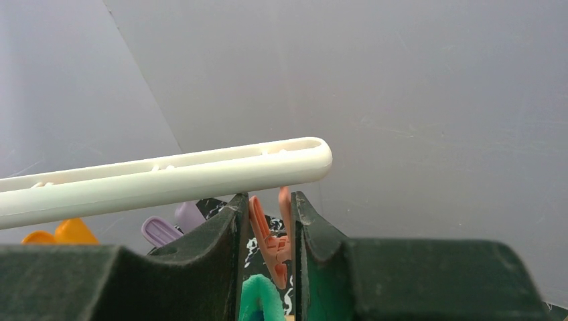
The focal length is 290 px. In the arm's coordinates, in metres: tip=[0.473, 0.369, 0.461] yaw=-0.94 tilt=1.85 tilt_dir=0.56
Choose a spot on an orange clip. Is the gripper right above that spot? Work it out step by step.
Orange clip: at (272, 245)
Going straight down, the gripper lands at: (269, 197)
Offset right in the picture ≈ -0.005 m
Offset up in the picture ≈ -0.010 m
Picture right, in the arm's axes = (cos(yaw), sin(yaw)) = (cos(-0.94), sin(-0.94)) = (0.590, -0.808)
Picture up, in the arm's axes = (-sin(yaw), cos(yaw)) = (0.808, 0.590)
Move = offset right × picture right + offset up × picture up = -0.005 × (0.590, -0.808) + (-0.010) × (0.808, 0.590) = (-0.011, -0.002) m
New position = tip + move = (0.473, 0.369) + (-0.011, -0.002) = (0.462, 0.367) m
Distance to move = √((-0.011)² + (-0.002)²) = 0.011 m
Lined up (within 0.02 m)? 0.011 < 0.02, so yes
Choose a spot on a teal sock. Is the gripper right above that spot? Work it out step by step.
Teal sock: at (261, 295)
Going straight down, the gripper lands at: (269, 197)
Offset right in the picture ≈ -0.022 m
Offset up in the picture ≈ -0.013 m
Picture right, in the arm's axes = (cos(yaw), sin(yaw)) = (cos(-0.94), sin(-0.94)) = (0.590, -0.808)
Picture up, in the arm's axes = (-sin(yaw), cos(yaw)) = (0.808, 0.590)
Move = offset right × picture right + offset up × picture up = -0.022 × (0.590, -0.808) + (-0.013) × (0.808, 0.590) = (-0.023, 0.010) m
New position = tip + move = (0.473, 0.369) + (-0.023, 0.010) = (0.450, 0.379) m
Distance to move = √((-0.023)² + 0.010²) = 0.025 m
Lined up (within 0.02 m)? 0.025 ≥ 0.02, so no
